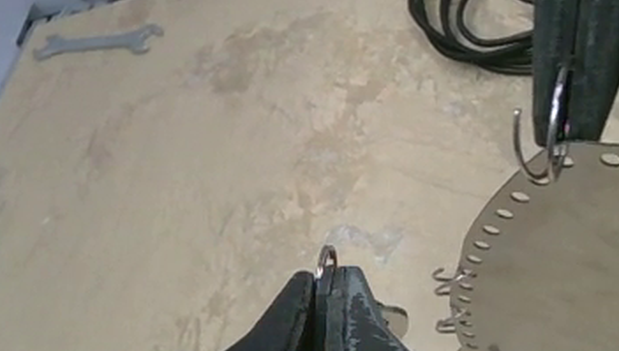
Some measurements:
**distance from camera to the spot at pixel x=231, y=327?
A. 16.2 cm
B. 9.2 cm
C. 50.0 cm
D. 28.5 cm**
C.

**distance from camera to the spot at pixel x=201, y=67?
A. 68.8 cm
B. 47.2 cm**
A.

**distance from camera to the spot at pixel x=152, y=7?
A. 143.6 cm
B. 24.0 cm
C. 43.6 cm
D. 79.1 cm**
D.

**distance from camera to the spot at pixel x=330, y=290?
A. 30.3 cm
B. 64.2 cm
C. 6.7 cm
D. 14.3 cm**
D.

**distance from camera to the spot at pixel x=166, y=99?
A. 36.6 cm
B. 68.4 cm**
B.

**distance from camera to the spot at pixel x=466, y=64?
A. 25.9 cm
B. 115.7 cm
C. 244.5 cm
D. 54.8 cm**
D.

